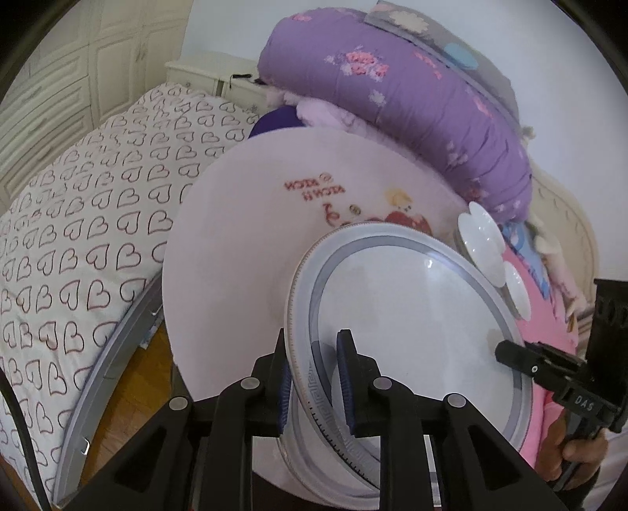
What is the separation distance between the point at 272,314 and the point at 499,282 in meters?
0.324

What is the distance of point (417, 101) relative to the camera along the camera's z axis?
47.4 centimetres

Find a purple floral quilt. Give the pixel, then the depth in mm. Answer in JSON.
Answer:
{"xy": [412, 110], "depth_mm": 492}

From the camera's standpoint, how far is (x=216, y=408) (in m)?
0.068

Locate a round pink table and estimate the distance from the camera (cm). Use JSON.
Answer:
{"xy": [235, 244], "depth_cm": 24.2}

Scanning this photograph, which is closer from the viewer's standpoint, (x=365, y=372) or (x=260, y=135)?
(x=365, y=372)

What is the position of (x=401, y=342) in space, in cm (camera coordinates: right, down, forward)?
(6.5, 4.9, 17.1)

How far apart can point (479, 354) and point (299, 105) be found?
74.8 cm

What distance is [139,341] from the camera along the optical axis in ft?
2.020

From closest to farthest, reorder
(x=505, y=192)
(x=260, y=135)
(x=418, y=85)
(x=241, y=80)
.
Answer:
(x=260, y=135) → (x=418, y=85) → (x=505, y=192) → (x=241, y=80)

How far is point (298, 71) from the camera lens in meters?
0.496

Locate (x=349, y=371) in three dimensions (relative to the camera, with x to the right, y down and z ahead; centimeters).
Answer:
(1.5, 3.8, 9.3)

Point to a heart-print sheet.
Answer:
(79,219)

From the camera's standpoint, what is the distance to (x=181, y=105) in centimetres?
82.9

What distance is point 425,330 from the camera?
18.4 cm

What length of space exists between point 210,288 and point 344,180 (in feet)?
0.830

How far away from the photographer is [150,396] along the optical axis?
63.3 centimetres

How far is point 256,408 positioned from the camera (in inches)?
2.90

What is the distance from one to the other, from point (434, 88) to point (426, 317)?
0.638 meters
